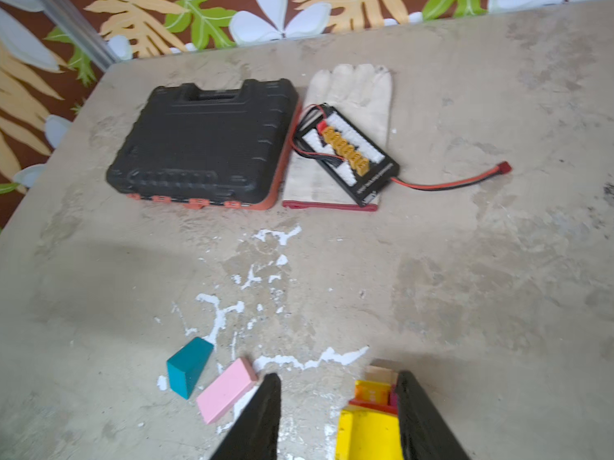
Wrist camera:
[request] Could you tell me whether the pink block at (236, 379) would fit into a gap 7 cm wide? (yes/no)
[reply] Yes
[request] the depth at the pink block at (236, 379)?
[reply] Approx. 29.5 cm
